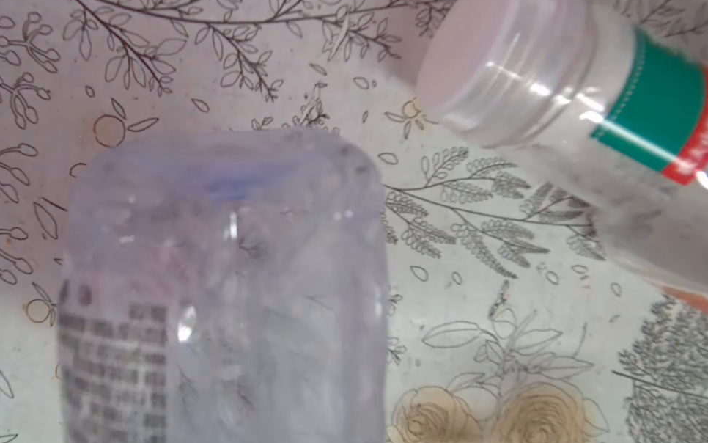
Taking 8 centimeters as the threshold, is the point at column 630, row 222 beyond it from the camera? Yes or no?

yes

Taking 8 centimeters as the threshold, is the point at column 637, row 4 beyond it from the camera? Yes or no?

yes

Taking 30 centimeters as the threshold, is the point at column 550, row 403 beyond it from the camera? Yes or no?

no

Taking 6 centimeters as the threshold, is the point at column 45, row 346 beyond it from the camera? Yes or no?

yes

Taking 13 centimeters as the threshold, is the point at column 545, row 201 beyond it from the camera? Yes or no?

yes

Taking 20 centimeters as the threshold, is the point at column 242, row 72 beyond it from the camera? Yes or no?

no

